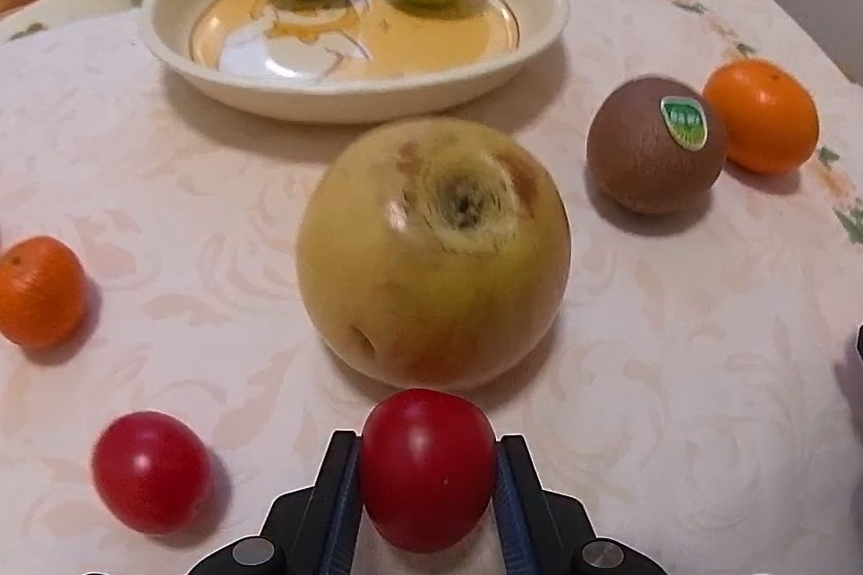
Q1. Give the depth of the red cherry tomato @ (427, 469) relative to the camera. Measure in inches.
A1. 4.0 inches

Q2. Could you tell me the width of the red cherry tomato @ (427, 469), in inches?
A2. 1.1 inches

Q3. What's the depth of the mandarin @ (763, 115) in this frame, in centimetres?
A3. 19.3 centimetres

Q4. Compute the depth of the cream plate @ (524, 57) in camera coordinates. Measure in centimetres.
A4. 19.0 centimetres

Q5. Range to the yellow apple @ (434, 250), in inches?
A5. 4.5 inches

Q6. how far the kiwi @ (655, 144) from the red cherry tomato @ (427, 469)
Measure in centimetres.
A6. 13.5 centimetres

